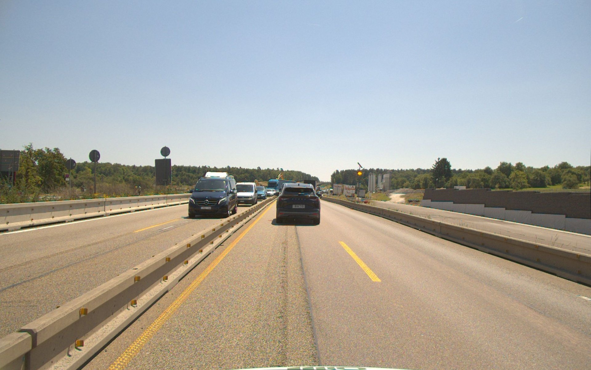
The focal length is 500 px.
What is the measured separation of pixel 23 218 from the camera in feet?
53.9

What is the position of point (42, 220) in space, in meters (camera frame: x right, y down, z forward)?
(-9.19, 1.30, 17.71)

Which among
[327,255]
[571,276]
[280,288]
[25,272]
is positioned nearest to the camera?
[280,288]

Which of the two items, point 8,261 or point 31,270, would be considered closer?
point 31,270

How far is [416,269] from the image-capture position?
31.2 ft

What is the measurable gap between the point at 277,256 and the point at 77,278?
4039 millimetres

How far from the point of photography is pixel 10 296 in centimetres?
683

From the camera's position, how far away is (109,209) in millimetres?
24301

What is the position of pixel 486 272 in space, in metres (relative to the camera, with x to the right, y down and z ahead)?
(3.58, 1.65, 9.56)

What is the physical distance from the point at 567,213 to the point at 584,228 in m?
4.89

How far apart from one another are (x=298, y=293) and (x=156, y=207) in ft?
89.5

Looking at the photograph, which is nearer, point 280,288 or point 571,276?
point 280,288

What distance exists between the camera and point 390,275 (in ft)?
28.8

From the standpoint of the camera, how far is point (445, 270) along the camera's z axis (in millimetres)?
9489

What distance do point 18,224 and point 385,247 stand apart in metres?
11.8

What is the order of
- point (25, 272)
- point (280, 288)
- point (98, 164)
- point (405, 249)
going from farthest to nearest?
point (98, 164) > point (405, 249) > point (25, 272) > point (280, 288)

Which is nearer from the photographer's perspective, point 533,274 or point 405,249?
point 533,274

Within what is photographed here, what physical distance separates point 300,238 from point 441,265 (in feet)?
16.8

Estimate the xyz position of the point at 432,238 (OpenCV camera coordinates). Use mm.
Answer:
(4380, 1769, 16495)

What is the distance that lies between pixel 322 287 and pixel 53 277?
174 inches

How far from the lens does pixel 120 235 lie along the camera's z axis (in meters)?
15.1

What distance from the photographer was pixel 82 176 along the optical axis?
25.8 m

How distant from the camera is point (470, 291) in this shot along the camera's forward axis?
24.5 ft
